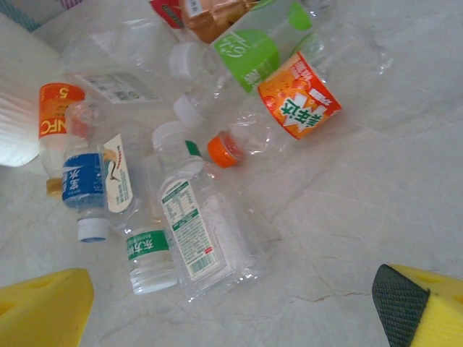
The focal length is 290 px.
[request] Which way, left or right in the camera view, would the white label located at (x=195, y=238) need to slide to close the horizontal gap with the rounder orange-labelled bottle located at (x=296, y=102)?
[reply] right
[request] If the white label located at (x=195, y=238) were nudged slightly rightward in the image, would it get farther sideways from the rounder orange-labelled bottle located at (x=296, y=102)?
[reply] no
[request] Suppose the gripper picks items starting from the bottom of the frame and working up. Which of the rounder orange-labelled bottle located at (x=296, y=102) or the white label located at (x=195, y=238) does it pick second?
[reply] the rounder orange-labelled bottle
